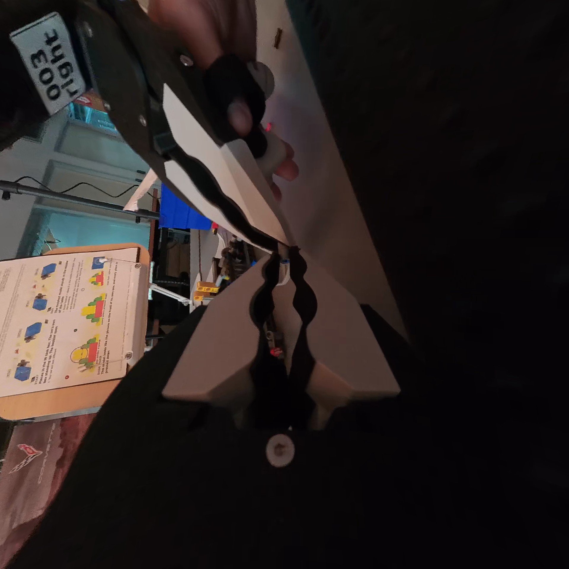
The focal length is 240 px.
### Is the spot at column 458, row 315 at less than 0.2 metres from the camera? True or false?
True

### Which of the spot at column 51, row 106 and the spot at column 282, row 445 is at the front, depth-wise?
The spot at column 282, row 445

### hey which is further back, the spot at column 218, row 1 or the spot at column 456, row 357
The spot at column 218, row 1

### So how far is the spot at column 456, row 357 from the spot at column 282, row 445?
0.061 metres

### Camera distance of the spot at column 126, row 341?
0.461 metres

